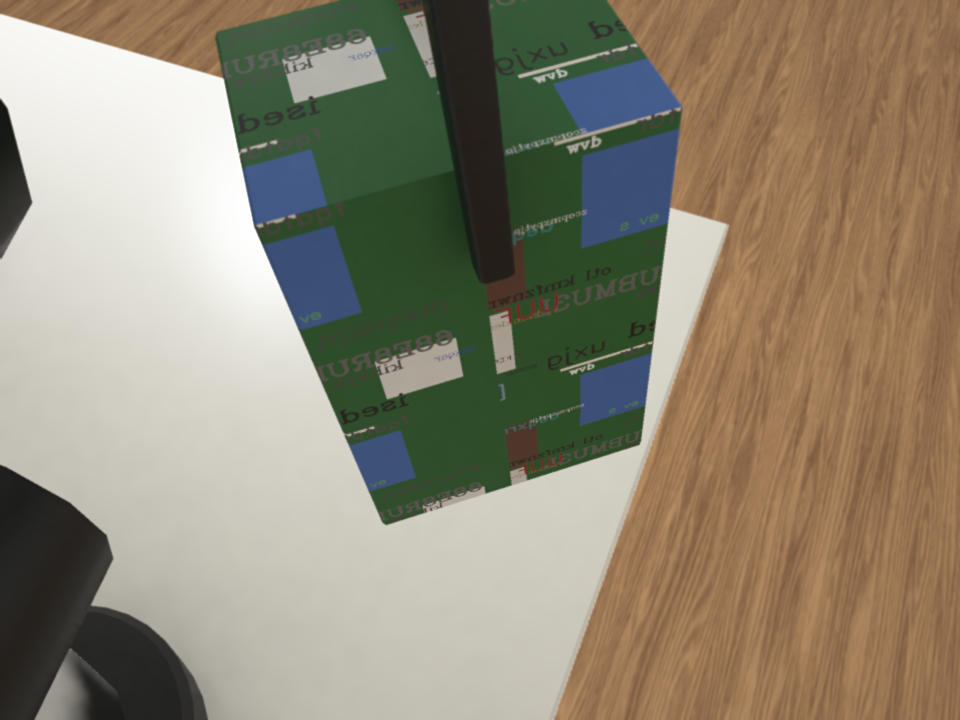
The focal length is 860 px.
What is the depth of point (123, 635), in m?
0.383
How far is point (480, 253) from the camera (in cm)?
15.5
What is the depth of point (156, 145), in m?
0.636
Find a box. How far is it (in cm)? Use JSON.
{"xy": [397, 245], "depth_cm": 16.0}
